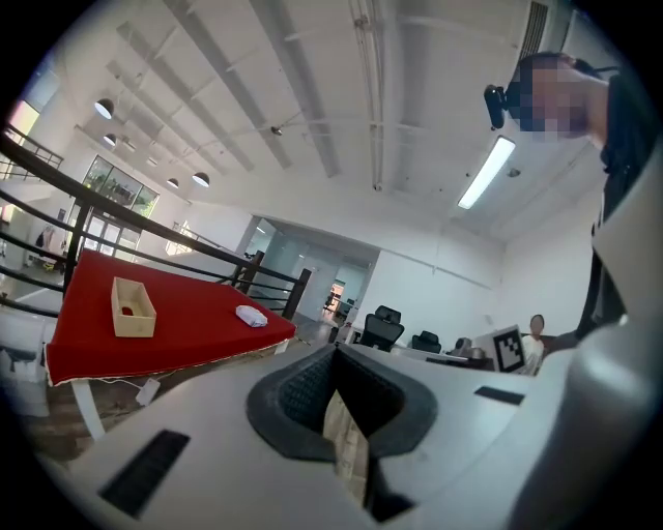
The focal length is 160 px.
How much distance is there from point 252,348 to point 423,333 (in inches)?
100.69

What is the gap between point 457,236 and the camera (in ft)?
8.692

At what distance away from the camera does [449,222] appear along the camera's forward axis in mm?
2747

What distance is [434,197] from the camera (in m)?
2.736

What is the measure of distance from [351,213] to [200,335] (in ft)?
10.559

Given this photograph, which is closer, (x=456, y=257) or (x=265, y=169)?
(x=456, y=257)

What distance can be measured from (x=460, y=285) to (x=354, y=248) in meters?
2.891

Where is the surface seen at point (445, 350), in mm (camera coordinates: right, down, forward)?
(1963, 1509, 2220)

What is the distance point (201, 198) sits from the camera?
4.970 m

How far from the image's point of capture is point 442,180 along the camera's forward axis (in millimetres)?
2284

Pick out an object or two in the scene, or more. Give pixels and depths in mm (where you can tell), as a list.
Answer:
- wooden container (133, 308)
- small white packet (251, 317): 765 mm

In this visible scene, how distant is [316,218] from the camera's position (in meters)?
3.393

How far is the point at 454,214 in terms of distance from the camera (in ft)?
8.699

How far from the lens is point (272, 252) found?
5.558 m

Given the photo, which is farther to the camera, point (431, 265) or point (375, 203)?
point (375, 203)

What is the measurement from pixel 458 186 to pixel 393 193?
132.0cm

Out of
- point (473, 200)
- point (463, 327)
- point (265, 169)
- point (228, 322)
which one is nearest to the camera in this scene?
point (228, 322)

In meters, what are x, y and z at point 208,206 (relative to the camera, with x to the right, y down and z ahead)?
(-4.807, -2.254, 4.778)
